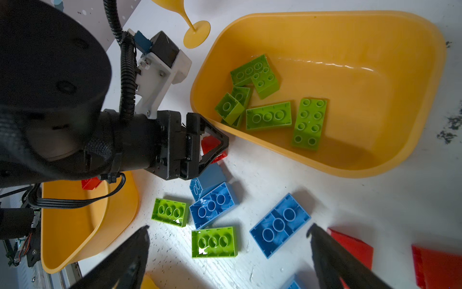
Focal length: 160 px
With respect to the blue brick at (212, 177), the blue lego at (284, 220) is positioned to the right in the frame.
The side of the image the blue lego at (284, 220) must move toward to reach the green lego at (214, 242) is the left.
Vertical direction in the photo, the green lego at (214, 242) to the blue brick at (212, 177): up.
